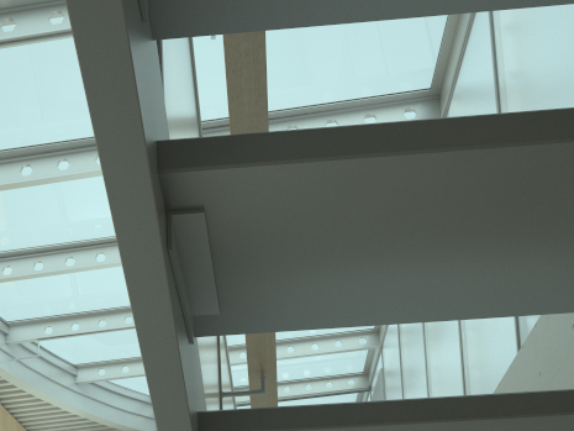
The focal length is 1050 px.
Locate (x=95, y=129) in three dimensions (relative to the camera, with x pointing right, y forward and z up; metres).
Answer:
(-0.19, 1.11, 0.08)

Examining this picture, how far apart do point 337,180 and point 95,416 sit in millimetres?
12764

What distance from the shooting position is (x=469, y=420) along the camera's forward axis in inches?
63.0

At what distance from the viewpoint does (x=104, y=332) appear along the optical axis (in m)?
11.8

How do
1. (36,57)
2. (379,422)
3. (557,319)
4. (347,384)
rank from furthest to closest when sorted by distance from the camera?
(347,384), (36,57), (557,319), (379,422)

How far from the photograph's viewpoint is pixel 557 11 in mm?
5660

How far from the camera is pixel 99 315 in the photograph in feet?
38.8

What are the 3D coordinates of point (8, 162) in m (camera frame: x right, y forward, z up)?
(-2.20, 8.74, 0.41)

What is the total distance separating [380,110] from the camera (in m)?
8.91

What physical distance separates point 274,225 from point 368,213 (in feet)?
0.37

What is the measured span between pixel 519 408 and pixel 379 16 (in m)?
0.62

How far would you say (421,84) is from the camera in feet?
28.8

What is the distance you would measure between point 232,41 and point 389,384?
1080 centimetres

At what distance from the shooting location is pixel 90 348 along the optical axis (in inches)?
505

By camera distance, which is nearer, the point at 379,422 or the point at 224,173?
the point at 224,173

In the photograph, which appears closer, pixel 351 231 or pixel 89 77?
pixel 89 77

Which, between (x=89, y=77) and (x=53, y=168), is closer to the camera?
(x=89, y=77)

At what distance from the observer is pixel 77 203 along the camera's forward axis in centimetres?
959

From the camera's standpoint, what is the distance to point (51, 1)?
23.8 ft

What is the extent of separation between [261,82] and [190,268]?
2.90ft

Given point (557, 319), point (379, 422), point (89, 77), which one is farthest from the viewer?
point (557, 319)

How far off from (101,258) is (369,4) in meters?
9.56

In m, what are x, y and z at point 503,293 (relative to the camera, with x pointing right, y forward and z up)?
(0.31, 1.59, -0.11)
